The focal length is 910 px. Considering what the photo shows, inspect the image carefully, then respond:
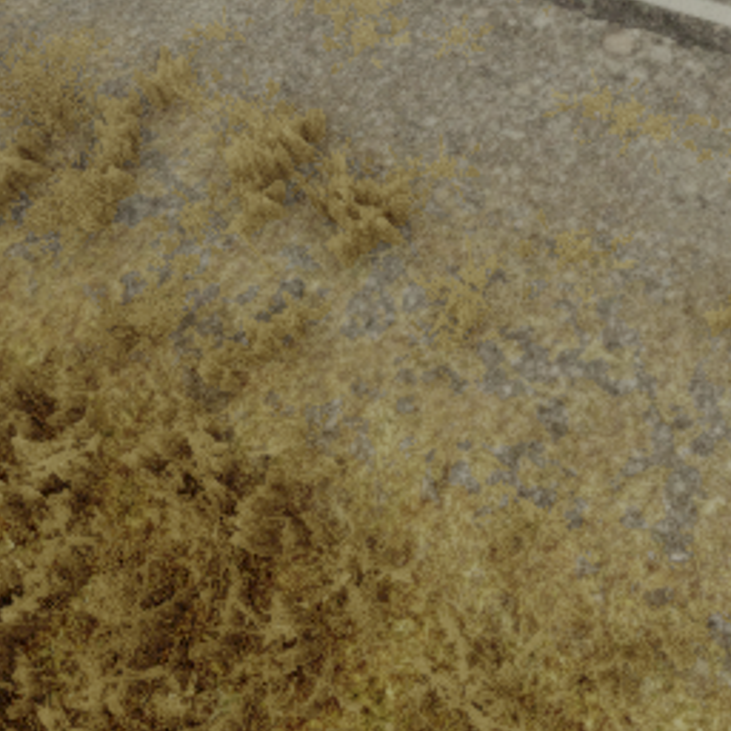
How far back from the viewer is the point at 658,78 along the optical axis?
5.65 meters

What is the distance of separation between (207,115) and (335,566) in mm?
3268

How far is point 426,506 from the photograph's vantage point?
4914 millimetres

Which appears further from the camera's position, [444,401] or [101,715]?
[444,401]

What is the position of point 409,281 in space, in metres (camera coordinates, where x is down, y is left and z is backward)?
(-0.52, -0.27, -5.40)

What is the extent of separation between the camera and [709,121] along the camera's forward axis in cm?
544

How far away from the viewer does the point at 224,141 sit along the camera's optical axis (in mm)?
6149

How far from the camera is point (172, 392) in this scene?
5546 mm

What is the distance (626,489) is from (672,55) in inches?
117

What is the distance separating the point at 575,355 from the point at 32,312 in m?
3.34

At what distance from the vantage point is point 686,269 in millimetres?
5041

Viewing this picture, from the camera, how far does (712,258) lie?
5.04 metres

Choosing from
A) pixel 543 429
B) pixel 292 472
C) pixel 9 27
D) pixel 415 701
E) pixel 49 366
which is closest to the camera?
pixel 415 701

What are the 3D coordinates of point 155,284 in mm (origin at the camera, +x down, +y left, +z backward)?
(-521, 1190, -5531)

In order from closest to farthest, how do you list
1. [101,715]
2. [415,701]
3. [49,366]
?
[415,701] < [101,715] < [49,366]

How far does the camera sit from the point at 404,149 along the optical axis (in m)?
5.84

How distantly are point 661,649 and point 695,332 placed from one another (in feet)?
5.15

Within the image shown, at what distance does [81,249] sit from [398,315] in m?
2.16

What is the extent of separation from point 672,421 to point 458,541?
123 cm

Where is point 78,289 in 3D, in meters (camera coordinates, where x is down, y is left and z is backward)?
(-0.53, 1.74, -5.96)

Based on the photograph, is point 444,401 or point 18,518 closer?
point 444,401

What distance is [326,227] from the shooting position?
570 cm
